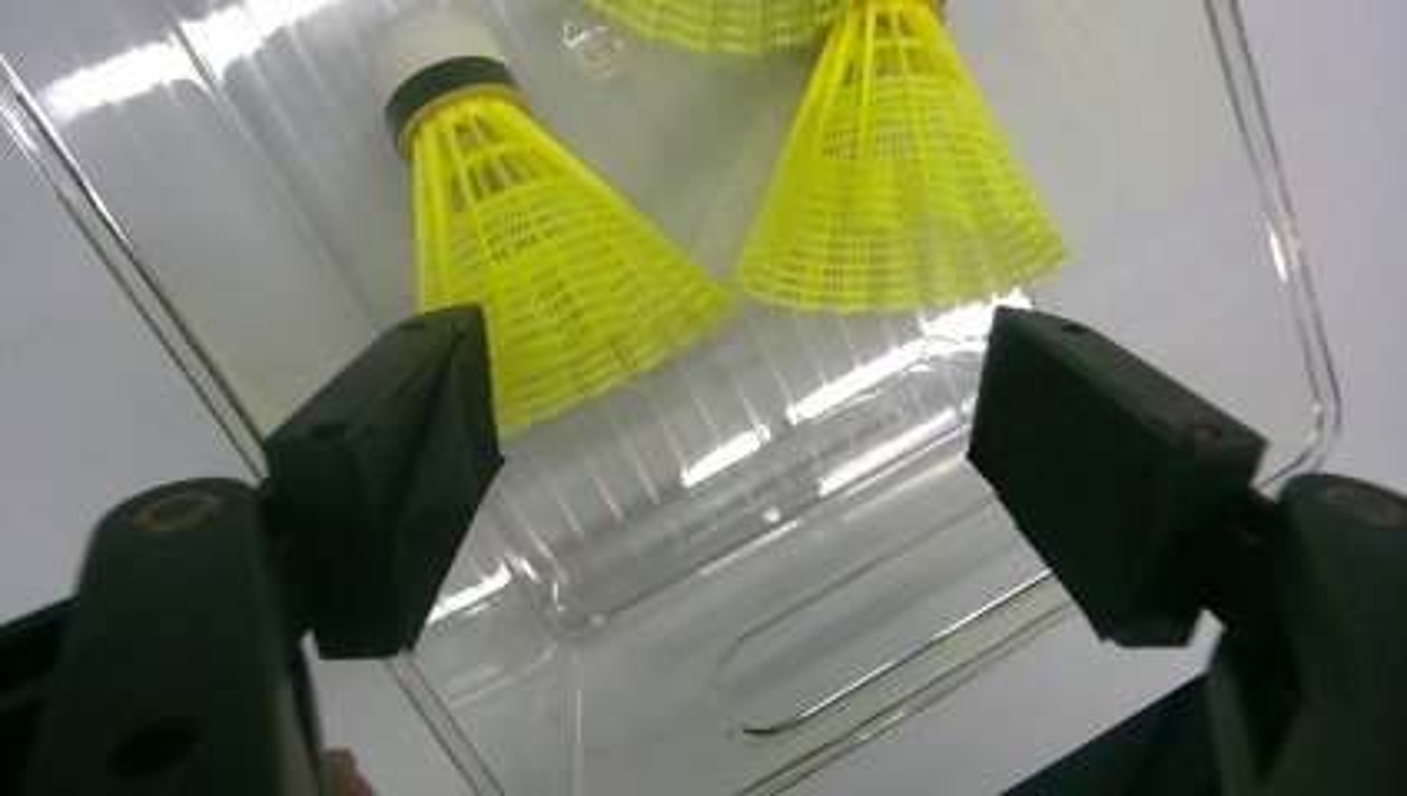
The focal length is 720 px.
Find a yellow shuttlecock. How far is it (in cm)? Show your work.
Position in the image: (539, 250)
Endpoints: (389, 117), (628, 375)
Size in pixels = sqrt((628 - 389)**2 + (375 - 117)**2) = 352 px
Real size ~ 6.6 cm
Distance from the camera = focal length * real size / size in pixels = 720 * 6.6 / 352 = 13.5 cm
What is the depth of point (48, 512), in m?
0.16
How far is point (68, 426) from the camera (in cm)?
15.5
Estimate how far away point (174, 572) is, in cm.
6.3
